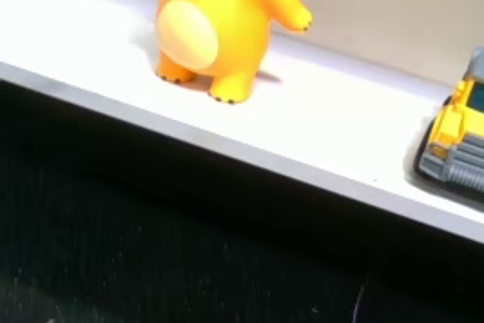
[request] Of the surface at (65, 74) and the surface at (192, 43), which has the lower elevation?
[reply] surface at (65, 74)
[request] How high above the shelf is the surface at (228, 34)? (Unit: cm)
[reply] 4.2
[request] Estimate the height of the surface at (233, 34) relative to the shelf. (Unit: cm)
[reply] 4.2
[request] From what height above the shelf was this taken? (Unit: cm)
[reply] 14.9
